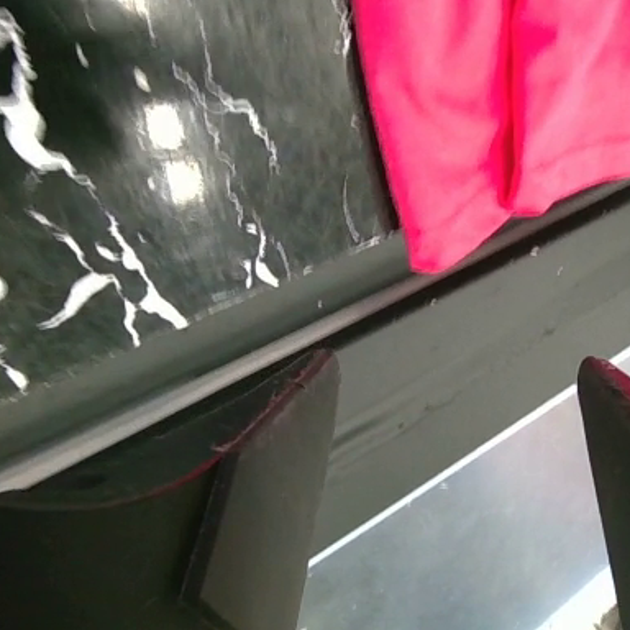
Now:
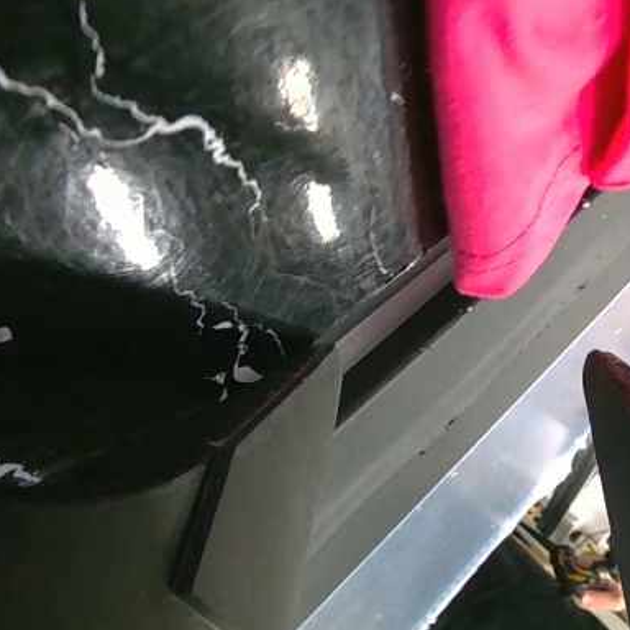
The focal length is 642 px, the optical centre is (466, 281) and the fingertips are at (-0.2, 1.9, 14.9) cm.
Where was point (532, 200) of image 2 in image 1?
[451, 204]
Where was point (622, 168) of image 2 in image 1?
[520, 197]
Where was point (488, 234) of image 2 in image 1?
[415, 214]
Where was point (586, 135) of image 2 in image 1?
[498, 178]
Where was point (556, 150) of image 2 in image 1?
[474, 181]
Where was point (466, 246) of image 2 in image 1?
[405, 223]
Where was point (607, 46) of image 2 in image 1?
[500, 119]
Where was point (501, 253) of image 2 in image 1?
[428, 232]
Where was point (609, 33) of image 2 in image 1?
[499, 111]
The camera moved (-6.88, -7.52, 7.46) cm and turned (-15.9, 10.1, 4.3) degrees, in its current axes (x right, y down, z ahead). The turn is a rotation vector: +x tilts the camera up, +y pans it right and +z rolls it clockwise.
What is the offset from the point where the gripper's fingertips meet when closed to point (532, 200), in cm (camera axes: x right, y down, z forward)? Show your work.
In image 1: (451, 204)
Lens distortion: small
Corrected for the turn = (451, 204) rotated by (15.9, -10.1, -4.3) degrees = (316, 14)
Parallax in x = 316 − 532 = -216 px
Pixels from centre = 316 − 466 = -150 px
Depth = (focal length × move right − pixels from centre × move ahead) ÷ parallax = (642 × (-6.88) − (-150) × 7.46) ÷ (-216) = (-4416.96 − (-1119)) ÷ (-216) = -3297.96 ÷ (-216) = 15.3 cm
Right of the camera = (x − centre x) × depth ÷ focal length = (532 − 466) × 15.3 ÷ 642 = 1.6 cm
Down from the camera = (y − centre y) × depth ÷ focal length = (200 − 281) × 15.3 ÷ 642 = -1.9 cm
From the fingertips = (right, down, depth) − fingertips = (1.6, -1.9, 15.3) − (-0.2, 1.9, 14.9) = (1.8, -3.8, 0.4) cm
Between the fingers? no
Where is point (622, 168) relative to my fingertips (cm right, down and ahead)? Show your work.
In image 1: (520, 197)
Lens distortion: small
Corrected for the turn = (520, 197) rotated by (15.9, -10.1, -4.3) degrees = (392, 3)
Parallax in x = 392 − 622 = -230 px
Pixels from centre = 392 − 466 = -74 px
Depth = (focal length × move right − pixels from centre × move ahead) ÷ parallax = (642 × (-6.88) − (-74) × 7.46) ÷ (-230) = (-4416.96 − (-552.04)) ÷ (-230) = -3864.92 ÷ (-230) = 16.8 cm
Right of the camera = (x − centre x) × depth ÷ focal length = (622 − 466) × 16.8 ÷ 642 = 4.1 cm
Down from the camera = (y − centre y) × depth ÷ focal length = (168 − 281) × 16.8 ÷ 642 = -3.0 cm
From the fingertips = (right, down, depth) − fingertips = (4.1, -3.0, 16.8) − (-0.2, 1.9, 14.9) = (4.3, -4.9, 1.9) cm
Between the fingers? no
